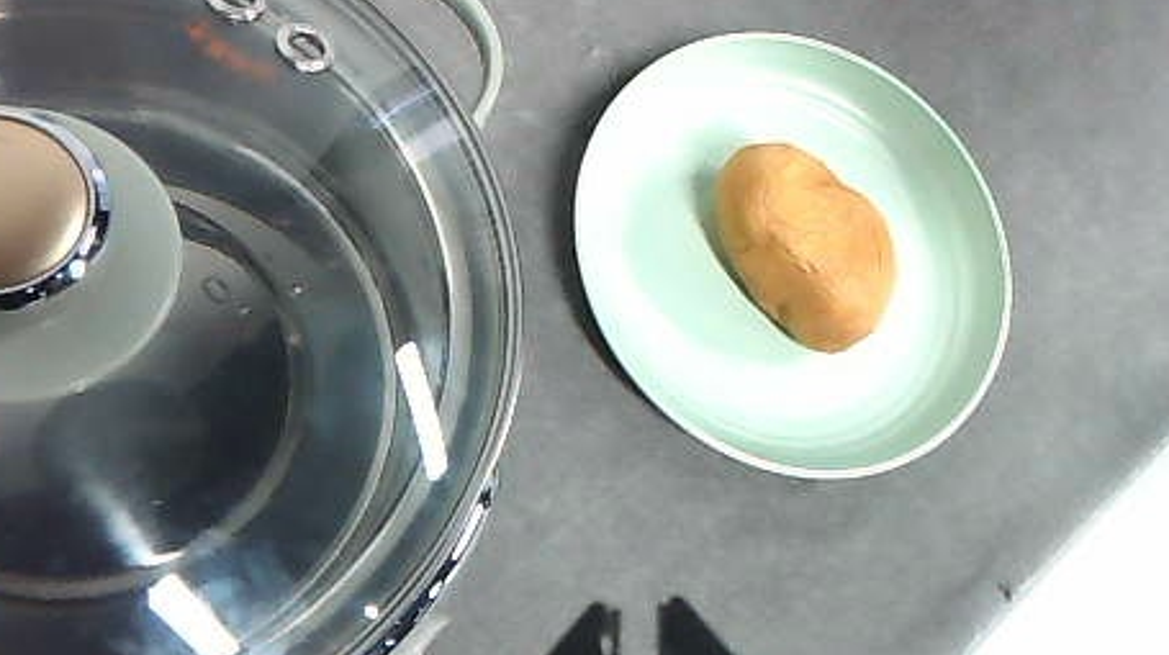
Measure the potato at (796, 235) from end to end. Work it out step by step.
Actual size ≈ 9.0 cm
Edges: (726, 165), (879, 318)
Apparent size = √((879 - 726)² + (318 - 165)²) = 216 px
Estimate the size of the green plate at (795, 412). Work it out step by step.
Actual size ≈ 20.2 cm
Edges: (626, 87), (960, 422)
Apparent size = √((960 - 626)² + (422 - 87)²) = 473 px
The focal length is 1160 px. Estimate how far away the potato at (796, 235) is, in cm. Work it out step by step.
Depth = focal length × actual size / apparent size = 1160 × 9.0 / 216 = 48.3 cm
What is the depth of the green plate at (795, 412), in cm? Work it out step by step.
Depth = focal length × actual size / apparent size = 1160 × 20.2 / 473 = 49.5 cm
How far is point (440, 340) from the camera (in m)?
0.350
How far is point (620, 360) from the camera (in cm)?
46.2
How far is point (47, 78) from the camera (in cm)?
36.4
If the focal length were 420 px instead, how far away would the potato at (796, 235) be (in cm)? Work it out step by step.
Depth = focal length × actual size / apparent size = 420 × 9.0 / 216 = 17.5 cm
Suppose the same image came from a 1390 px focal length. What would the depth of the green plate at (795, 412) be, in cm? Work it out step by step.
Depth = focal length × actual size / apparent size = 1390 × 20.2 / 473 = 59.4 cm
